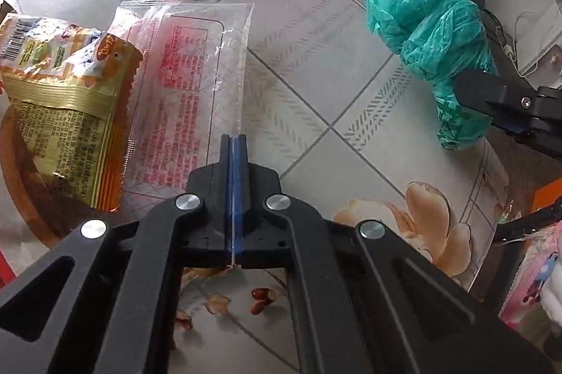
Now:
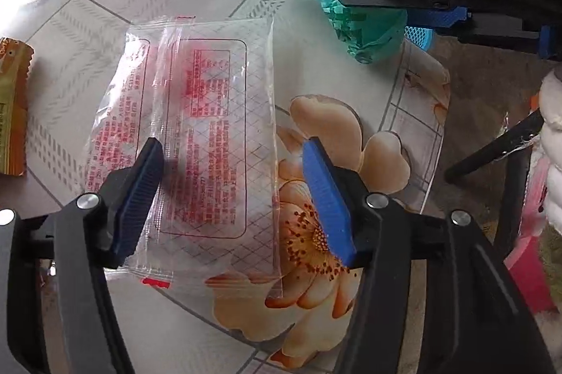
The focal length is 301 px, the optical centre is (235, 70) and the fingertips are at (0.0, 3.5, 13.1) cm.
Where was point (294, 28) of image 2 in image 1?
[405, 107]
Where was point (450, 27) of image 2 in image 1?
[518, 133]
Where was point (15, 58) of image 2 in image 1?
[121, 64]
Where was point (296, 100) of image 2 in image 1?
[411, 186]
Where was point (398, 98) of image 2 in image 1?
[476, 195]
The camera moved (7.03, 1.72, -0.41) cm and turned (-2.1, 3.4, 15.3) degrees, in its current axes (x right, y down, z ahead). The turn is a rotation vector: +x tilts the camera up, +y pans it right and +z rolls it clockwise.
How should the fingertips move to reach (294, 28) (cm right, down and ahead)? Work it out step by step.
Match in image 1: (405, 107)
Lens distortion: too large to triangulate
Estimated depth ≈ 17.3 cm
Right of the camera = (x − centre x) × depth / focal length = (294 − 235) × 17.3 / 301 = 3.4 cm
Down from the camera = (y − centre y) × depth / focal length = (28 − 70) × 17.3 / 301 = -2.4 cm
From the fingertips = (right, down, depth) − fingertips = (3.4, -2.4, 17.3) − (0.0, 3.5, 13.1) = (3.4, -5.9, 4.2) cm
Would the fingertips close on that exact spot? no
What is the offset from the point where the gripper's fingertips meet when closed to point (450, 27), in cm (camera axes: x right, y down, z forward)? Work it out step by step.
Match in image 1: (518, 133)
Lens distortion: too large to triangulate
Estimated depth ≈ 13.2 cm
Right of the camera ≈ 11.8 cm
Down from the camera ≈ -2.4 cm
From the fingertips = (right, down, depth) − fingertips = (11.8, -2.4, 13.2) − (0.0, 3.5, 13.1) = (11.8, -5.9, 0.1) cm
Would the fingertips close on that exact spot? no
